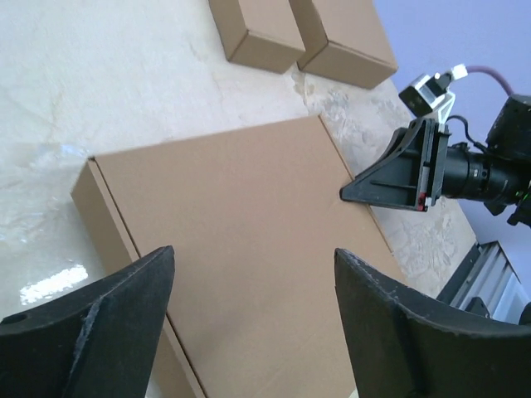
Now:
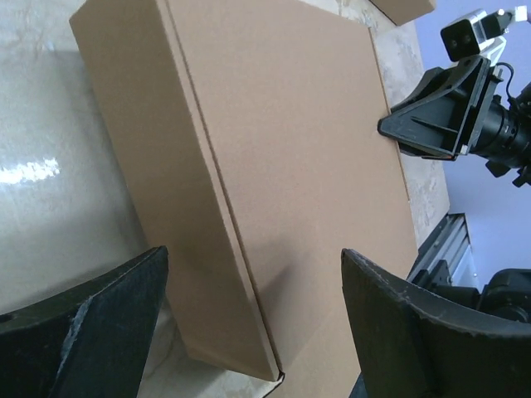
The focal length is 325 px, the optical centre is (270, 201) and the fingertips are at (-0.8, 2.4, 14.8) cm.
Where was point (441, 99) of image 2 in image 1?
[396, 161]
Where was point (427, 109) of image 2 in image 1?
[385, 172]
